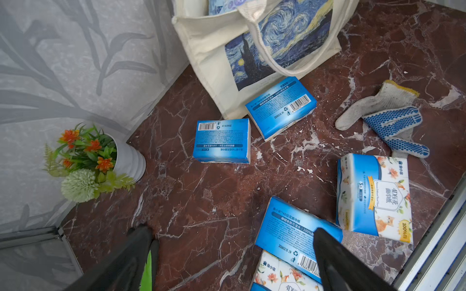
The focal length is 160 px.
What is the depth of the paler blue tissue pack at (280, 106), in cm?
34.4
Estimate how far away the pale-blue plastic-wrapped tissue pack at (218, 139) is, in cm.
38.4
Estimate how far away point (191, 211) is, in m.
0.426
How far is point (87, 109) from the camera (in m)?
0.434
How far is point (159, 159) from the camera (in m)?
0.488
